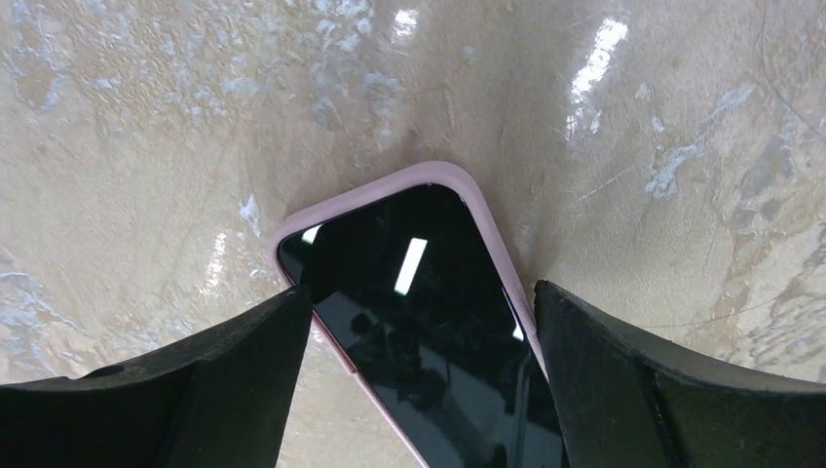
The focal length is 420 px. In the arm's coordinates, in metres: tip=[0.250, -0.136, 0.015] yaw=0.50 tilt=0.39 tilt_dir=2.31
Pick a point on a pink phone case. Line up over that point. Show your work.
Pink phone case: at (439, 173)
Going straight down, the gripper lands at: (415, 314)
Error right in the picture ≈ 0.007 m
Error up in the picture ≈ 0.051 m
Picture right, in the arm's axes = (cos(yaw), sin(yaw)) = (cos(0.50), sin(0.50)) = (0.878, 0.479)
Picture up, in the arm's axes = (-sin(yaw), cos(yaw)) = (-0.479, 0.878)
Move = error right * picture right + error up * picture up = 0.007 * (0.878, 0.479) + 0.051 * (-0.479, 0.878) = (-0.018, 0.048) m
Goal = tip + move = (0.250, -0.136) + (-0.018, 0.048) = (0.232, -0.088) m
Length of the move = sqrt((-0.018)^2 + 0.048^2) = 0.051 m
Lined up already (within 0.02 m)? 0.051 >= 0.02, so no
